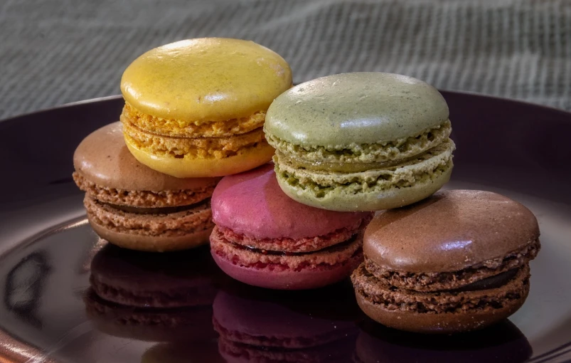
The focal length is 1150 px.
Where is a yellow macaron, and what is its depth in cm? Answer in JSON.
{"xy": [202, 106], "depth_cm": 30.5}
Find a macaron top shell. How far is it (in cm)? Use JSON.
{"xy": [355, 110], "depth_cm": 27.8}
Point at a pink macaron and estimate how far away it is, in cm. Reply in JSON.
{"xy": [281, 235], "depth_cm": 29.8}
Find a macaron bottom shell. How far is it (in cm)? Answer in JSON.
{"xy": [439, 320], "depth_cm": 27.2}
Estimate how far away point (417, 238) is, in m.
0.272
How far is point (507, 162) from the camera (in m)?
0.375
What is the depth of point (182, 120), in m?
0.309
